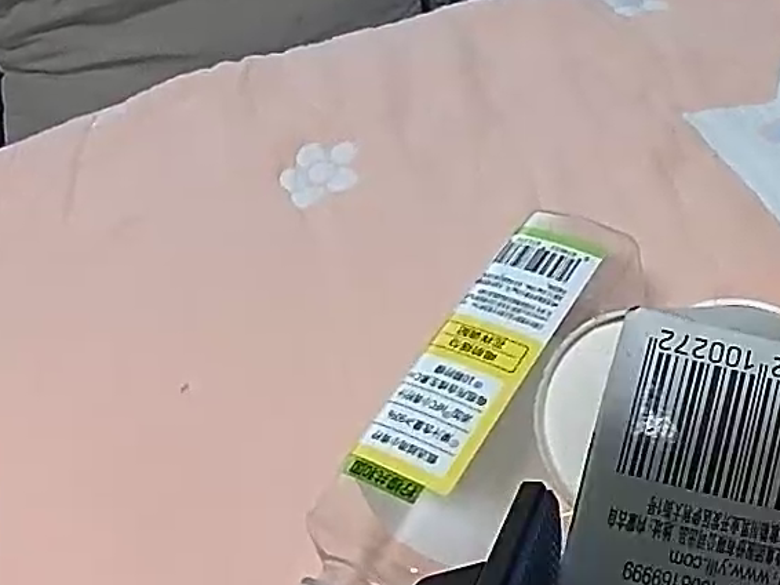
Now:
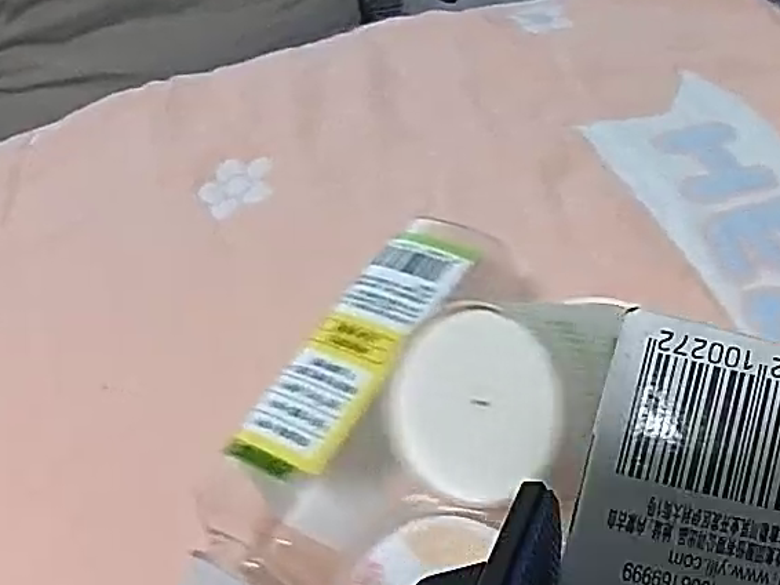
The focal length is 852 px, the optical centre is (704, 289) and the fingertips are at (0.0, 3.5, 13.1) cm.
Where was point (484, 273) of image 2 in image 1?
[614, 272]
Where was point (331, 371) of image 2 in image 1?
[455, 379]
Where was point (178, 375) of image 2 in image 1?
[266, 377]
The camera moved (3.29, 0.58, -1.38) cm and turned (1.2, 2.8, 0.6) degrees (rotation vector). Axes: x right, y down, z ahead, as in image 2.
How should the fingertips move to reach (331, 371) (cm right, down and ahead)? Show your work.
In image 1: (455, 379)
Lens distortion: too large to triangulate
Estimated depth ≈ 24.1 cm
Right of the camera ≈ -11.4 cm
Down from the camera ≈ 2.5 cm
Offset = (right, down, depth) − fingertips = (-11.4, 2.5, 24.1) − (0.0, 3.5, 13.1) = (-11.4, -1.0, 11.0) cm
Between the fingers? no
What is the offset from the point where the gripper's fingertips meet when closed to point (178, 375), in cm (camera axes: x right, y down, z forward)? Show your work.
In image 1: (266, 377)
Lens distortion: too large to triangulate
Estimated depth ≈ 29.4 cm
Right of the camera ≈ -21.1 cm
Down from the camera ≈ 3.5 cm
Offset = (right, down, depth) − fingertips = (-21.1, 3.5, 29.4) − (0.0, 3.5, 13.1) = (-21.1, 0.0, 16.3) cm
Between the fingers? no
